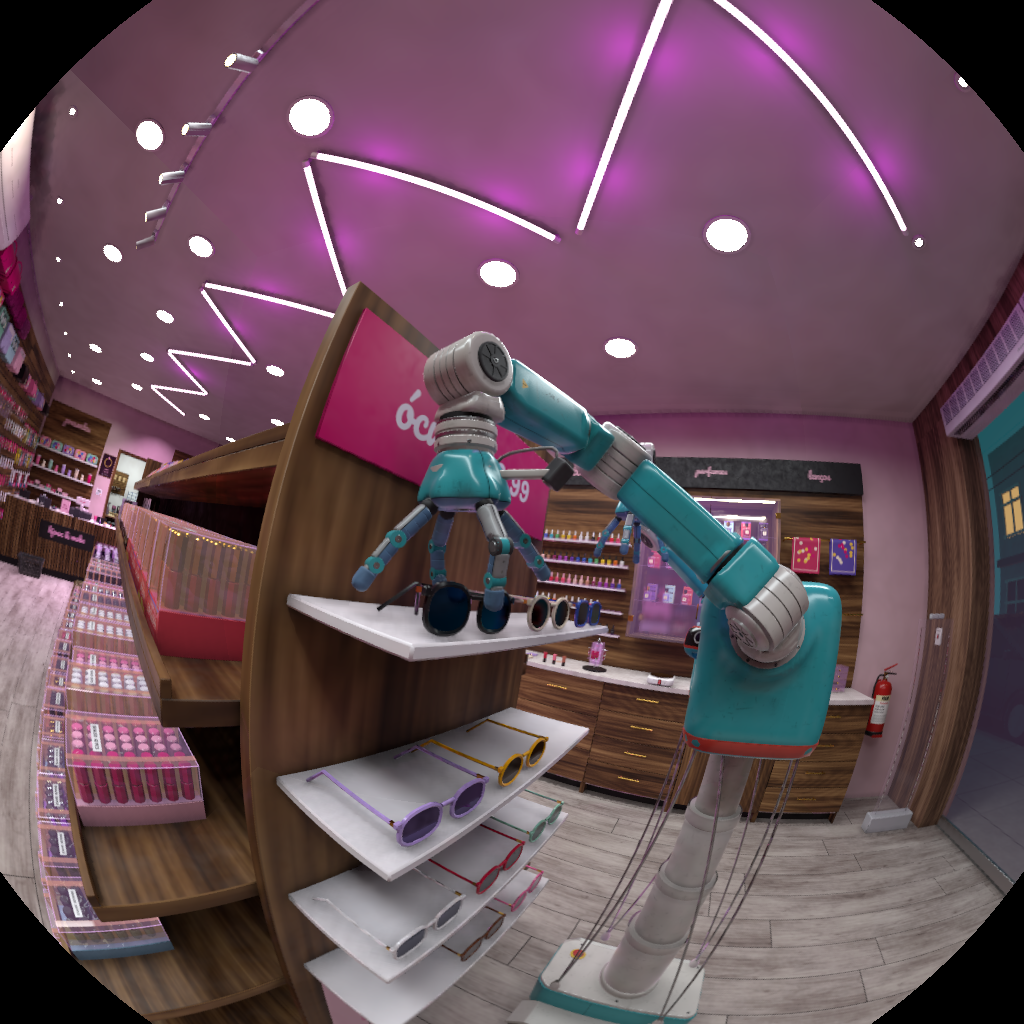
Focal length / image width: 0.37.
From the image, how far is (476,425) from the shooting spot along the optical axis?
326mm

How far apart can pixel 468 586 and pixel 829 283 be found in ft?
6.952

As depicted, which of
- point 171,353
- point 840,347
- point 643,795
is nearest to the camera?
point 840,347

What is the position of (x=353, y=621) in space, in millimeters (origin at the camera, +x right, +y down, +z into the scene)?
(-117, 81, 253)

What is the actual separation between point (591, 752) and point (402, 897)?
2.183m

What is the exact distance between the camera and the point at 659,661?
240.8 centimetres

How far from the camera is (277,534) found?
29.5cm

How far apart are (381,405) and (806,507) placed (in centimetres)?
286.7

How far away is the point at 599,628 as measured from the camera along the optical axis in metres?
0.602

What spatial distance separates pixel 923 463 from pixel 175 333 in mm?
6448

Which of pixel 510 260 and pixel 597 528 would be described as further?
pixel 597 528

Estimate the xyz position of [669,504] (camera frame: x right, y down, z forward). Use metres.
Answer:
(0.212, -0.010, 0.477)

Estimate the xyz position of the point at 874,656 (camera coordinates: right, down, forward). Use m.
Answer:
(2.543, 1.014, 1.626)

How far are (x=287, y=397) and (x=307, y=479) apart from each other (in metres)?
4.199

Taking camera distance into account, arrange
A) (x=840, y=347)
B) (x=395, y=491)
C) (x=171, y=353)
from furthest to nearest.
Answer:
1. (x=171, y=353)
2. (x=840, y=347)
3. (x=395, y=491)

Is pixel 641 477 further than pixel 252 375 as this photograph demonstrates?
No

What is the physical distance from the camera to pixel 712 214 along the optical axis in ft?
3.526

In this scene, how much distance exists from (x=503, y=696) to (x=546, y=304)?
1.995m

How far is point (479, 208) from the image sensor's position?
130.7 cm

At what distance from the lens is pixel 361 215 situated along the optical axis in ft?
4.401

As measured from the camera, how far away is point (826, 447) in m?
2.146

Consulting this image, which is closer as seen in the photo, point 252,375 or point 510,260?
point 510,260

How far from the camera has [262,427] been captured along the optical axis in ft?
15.329
